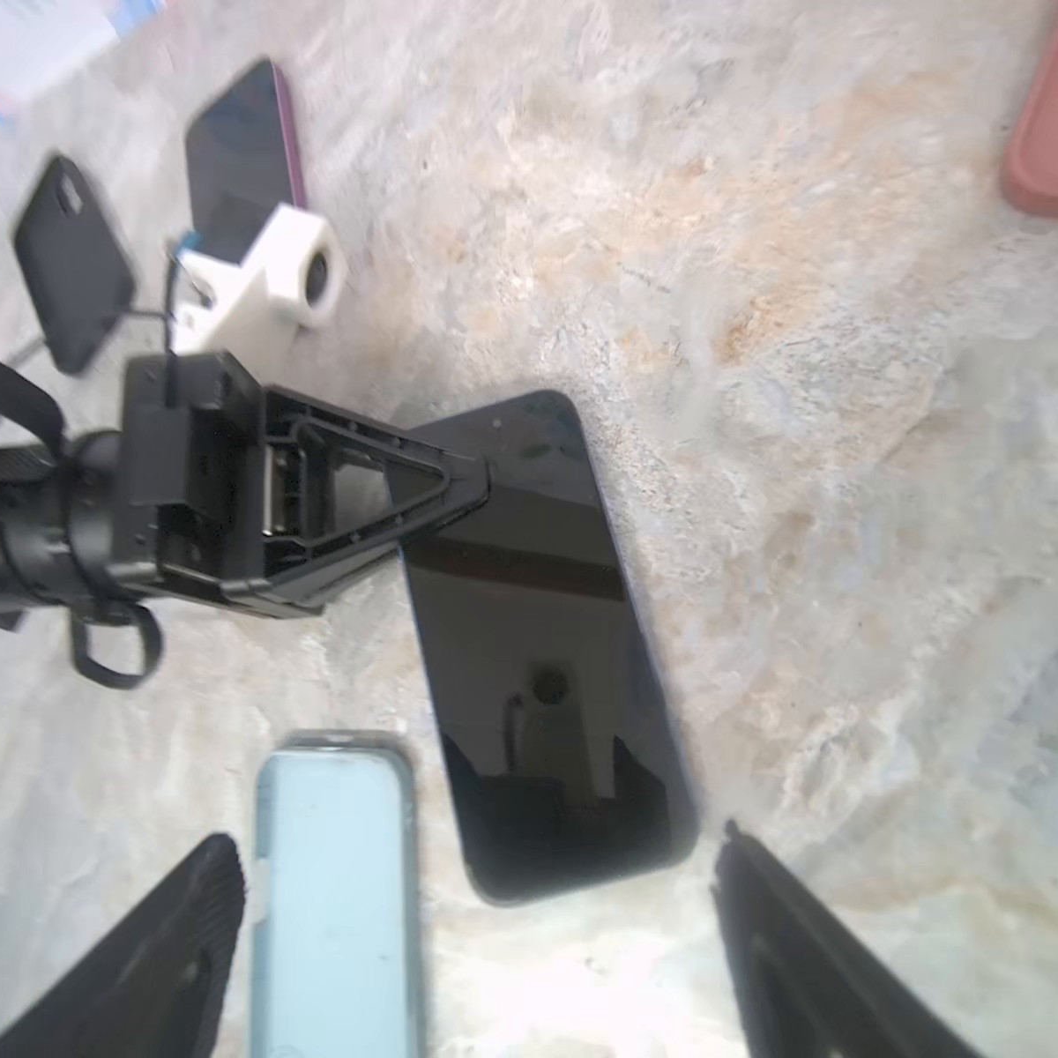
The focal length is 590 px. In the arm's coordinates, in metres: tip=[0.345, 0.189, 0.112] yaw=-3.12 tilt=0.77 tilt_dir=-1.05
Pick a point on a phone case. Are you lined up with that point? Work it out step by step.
Phone case: at (332, 880)
Spot straight below the gripper: (613, 758)
Gap right in the image: about -0.115 m
Gap up in the image: about -0.051 m
Image right, in the arm's axes = (cos(yaw), sin(yaw)) = (cos(-3.12), sin(-3.12)) = (-1.000, -0.022)
Image up, in the arm's axes = (-sin(yaw), cos(yaw)) = (0.022, -1.000)
Move = gap right * image right + gap up * image up = -0.115 * (-1.000, -0.022) + (-0.051) * (0.022, -1.000) = (0.114, 0.054) m
Target = tip + move = (0.345, 0.189) + (0.114, 0.054) = (0.459, 0.243) m
Length of the move = sqrt(0.114^2 + 0.054^2) = 0.126 m
Lined up (within 0.02 m)? 0.126 >= 0.02, so no
